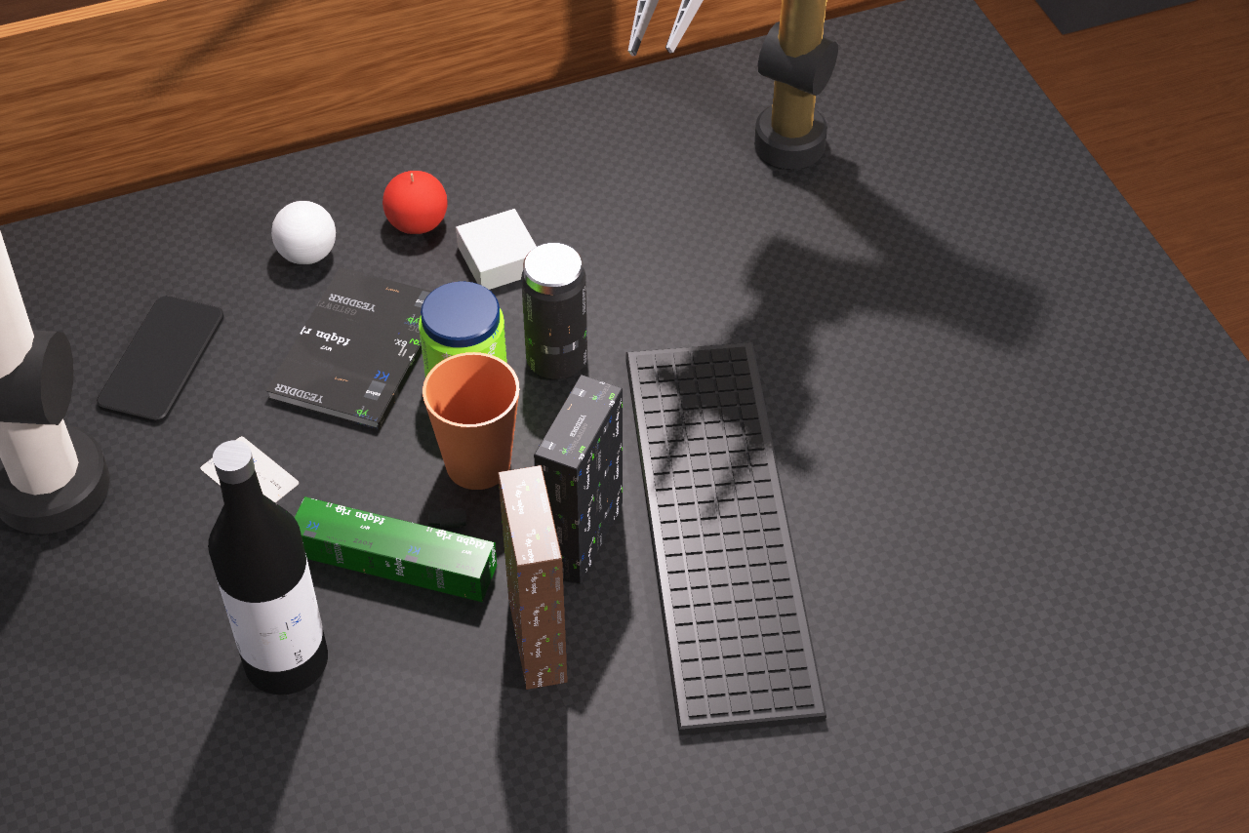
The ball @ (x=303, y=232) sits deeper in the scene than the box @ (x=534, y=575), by 0.41 m.
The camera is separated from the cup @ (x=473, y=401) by 1.81 m.
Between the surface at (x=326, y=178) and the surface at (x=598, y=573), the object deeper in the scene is the surface at (x=326, y=178).
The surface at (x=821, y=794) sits 1.62 m from the camera.
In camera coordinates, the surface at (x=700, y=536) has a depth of 1.77 m.
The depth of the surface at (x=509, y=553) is 1.60 m.
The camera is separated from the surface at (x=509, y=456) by 1.81 m.
